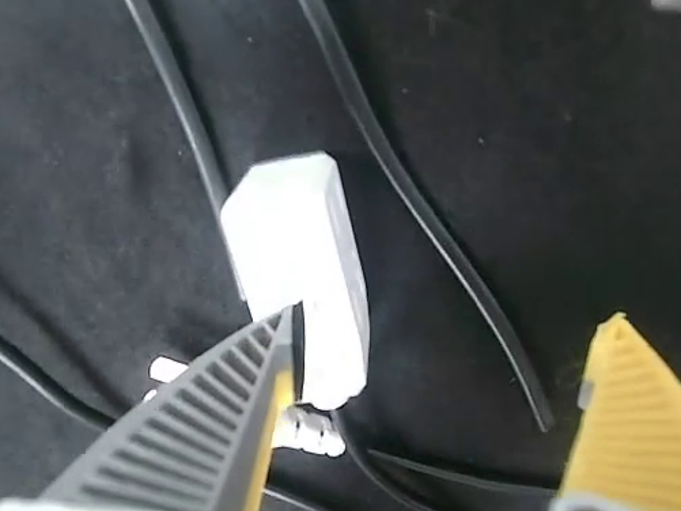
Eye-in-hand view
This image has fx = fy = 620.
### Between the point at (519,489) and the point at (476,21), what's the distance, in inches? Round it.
5 inches

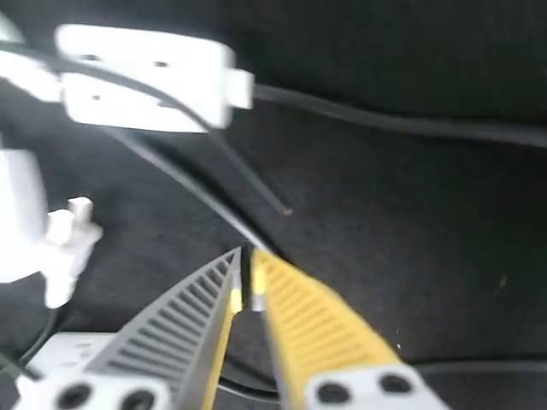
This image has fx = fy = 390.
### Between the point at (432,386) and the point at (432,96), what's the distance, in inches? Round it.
5 inches

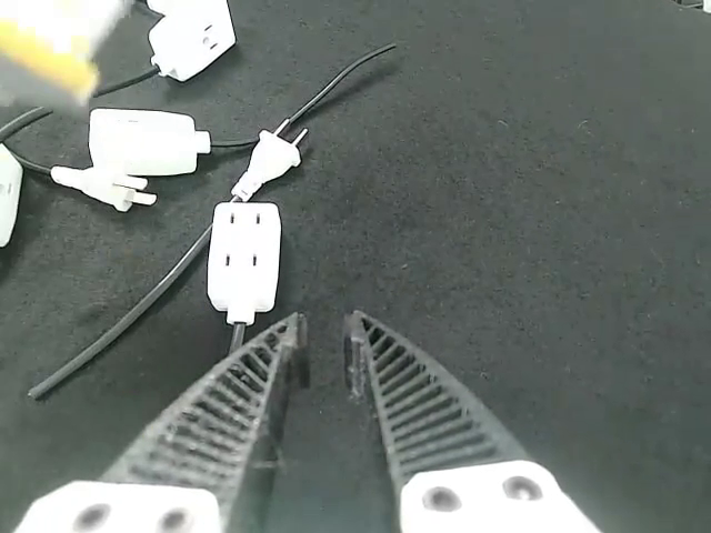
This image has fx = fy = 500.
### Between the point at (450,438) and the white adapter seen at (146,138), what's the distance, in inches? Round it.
9 inches

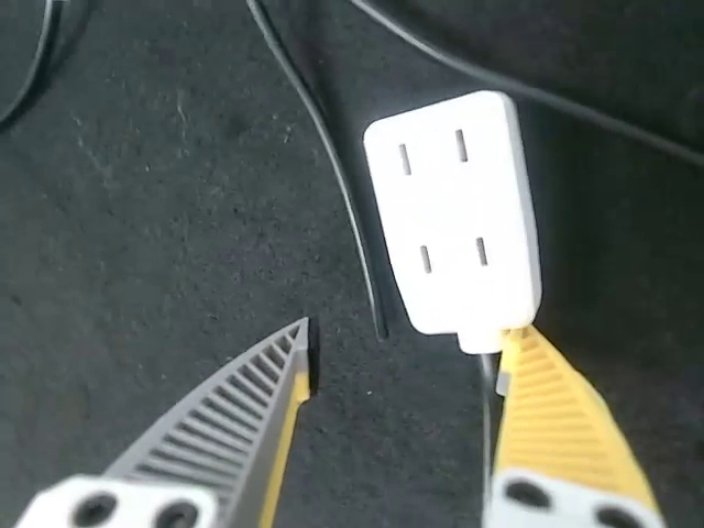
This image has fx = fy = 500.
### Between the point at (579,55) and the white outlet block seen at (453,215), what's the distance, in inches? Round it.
2 inches

